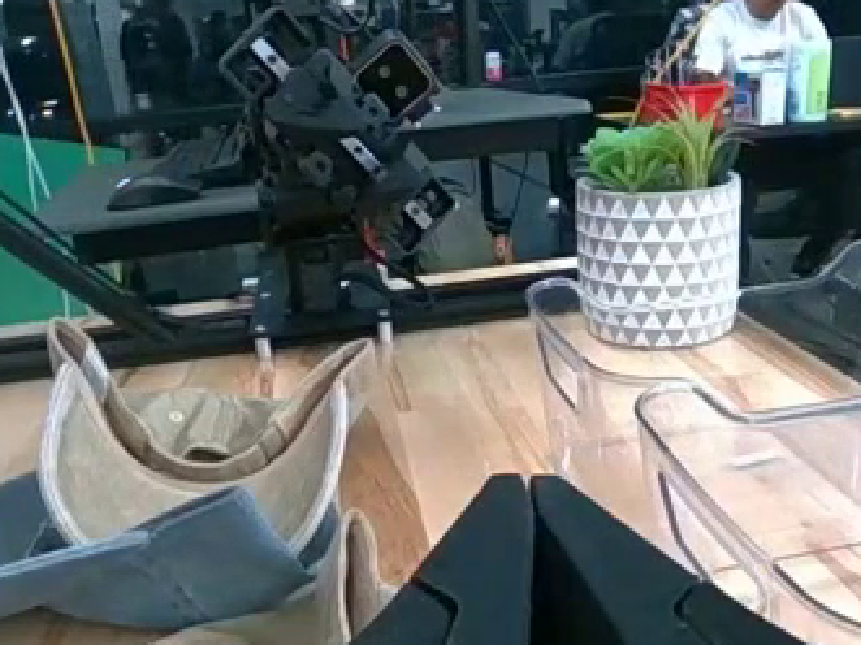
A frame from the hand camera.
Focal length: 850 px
what's the side-to-side gap from the fingers to the blue-grey fabric at (201, 568)

Left 118 millimeters.

From the tips of the fingers, how far forward along the approach axis is the blue-grey fabric at (201, 568)?

Roughly 203 millimeters.

How much should the hand move up or down, in its own frame, to line up with the blue-grey fabric at (201, 568)?

Down 145 millimeters.

